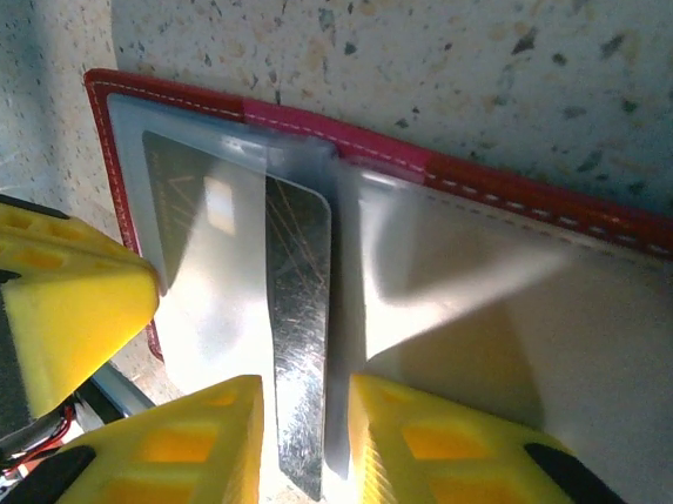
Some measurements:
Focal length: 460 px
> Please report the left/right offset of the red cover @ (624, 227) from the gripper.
right by 0.037m
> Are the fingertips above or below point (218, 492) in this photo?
above
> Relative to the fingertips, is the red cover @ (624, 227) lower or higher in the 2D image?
higher
